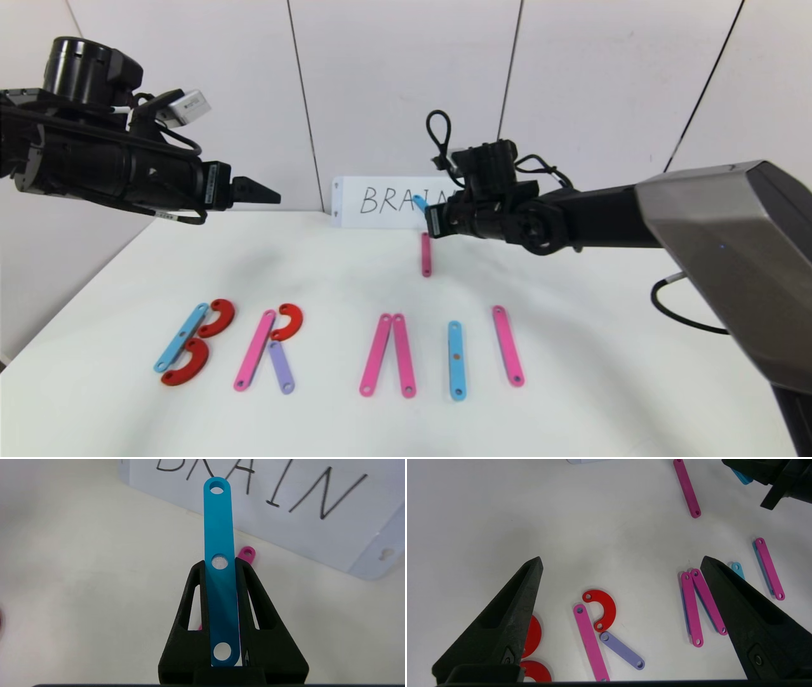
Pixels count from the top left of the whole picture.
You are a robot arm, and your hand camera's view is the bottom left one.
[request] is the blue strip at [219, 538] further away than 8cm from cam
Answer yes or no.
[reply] Yes.
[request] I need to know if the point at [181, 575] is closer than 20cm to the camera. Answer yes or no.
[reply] No.
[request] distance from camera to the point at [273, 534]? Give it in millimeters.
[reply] 240mm.
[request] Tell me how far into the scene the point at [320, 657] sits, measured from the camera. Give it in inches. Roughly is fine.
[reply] 8in.
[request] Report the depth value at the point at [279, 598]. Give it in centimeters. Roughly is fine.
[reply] 22cm.
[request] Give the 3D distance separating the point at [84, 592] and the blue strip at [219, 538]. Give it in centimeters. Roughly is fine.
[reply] 19cm.
